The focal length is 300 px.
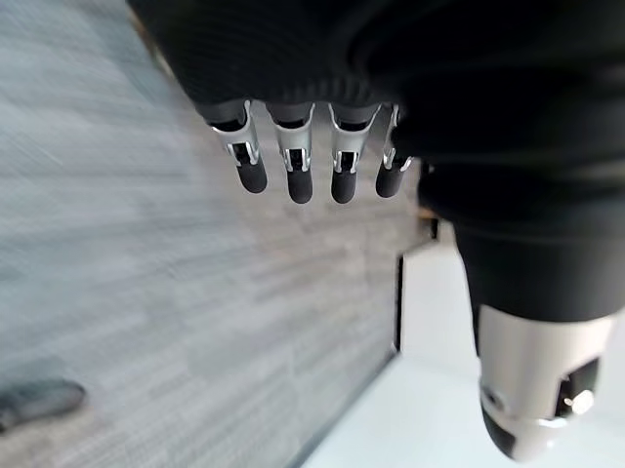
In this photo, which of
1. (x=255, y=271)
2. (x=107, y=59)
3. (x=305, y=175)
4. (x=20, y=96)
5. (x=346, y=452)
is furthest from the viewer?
(x=346, y=452)

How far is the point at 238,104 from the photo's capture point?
9.4cm

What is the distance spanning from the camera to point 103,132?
1.683 ft

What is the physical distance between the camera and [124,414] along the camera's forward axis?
0.584m

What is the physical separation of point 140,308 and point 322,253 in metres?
0.544

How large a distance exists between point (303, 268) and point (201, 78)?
85.2cm

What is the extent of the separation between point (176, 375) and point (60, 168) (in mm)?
446

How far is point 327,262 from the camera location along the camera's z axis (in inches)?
39.97

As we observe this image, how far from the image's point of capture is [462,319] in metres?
1.326

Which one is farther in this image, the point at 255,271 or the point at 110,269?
the point at 255,271

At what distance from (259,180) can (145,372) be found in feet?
1.998

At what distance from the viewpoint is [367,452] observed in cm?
102.9

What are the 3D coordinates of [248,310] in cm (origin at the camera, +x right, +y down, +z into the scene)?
(-18.2, 15.2, 78.7)

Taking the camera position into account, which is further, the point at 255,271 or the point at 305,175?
the point at 255,271

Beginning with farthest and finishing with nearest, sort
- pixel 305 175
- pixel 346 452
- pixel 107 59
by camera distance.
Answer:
pixel 346 452 → pixel 107 59 → pixel 305 175

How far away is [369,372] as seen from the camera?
52.29 inches

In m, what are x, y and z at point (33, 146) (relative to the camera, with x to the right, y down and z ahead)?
(-0.421, -0.155, 0.449)

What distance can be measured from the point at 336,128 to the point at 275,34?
0.079 m

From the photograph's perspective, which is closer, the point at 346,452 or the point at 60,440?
the point at 60,440

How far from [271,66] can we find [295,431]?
111.1 centimetres

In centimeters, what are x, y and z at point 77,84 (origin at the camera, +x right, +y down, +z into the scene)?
(-38.0, -26.4, 48.0)

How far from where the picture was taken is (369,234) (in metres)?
1.197

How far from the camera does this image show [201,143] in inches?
25.26
